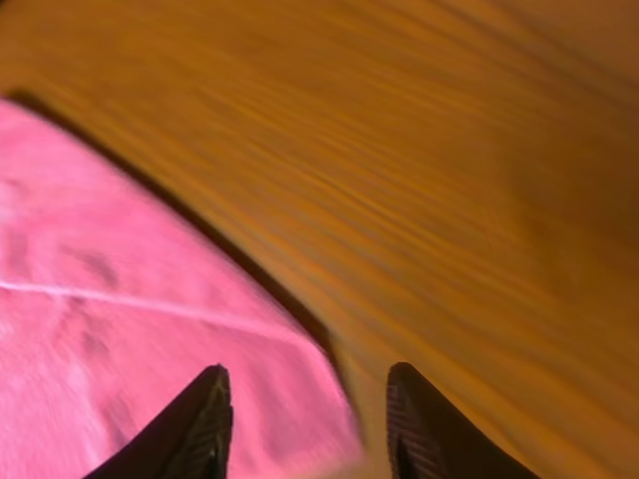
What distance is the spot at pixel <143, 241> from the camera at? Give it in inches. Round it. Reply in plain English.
From the viewpoint of this photo, the spot at pixel <143, 241> is 11 inches away.

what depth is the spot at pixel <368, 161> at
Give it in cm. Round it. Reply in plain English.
The range from the camera to the spot at pixel <368, 161> is 26 centimetres.

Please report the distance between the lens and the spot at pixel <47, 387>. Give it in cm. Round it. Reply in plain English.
The spot at pixel <47, 387> sits 29 centimetres from the camera.

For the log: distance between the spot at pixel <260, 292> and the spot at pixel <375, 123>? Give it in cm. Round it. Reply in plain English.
The distance separating the spot at pixel <260, 292> and the spot at pixel <375, 123> is roughly 12 centimetres.

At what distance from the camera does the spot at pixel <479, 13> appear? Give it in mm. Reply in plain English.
The camera sees the spot at pixel <479, 13> at a depth of 260 millimetres.

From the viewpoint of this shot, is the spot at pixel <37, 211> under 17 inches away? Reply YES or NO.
YES

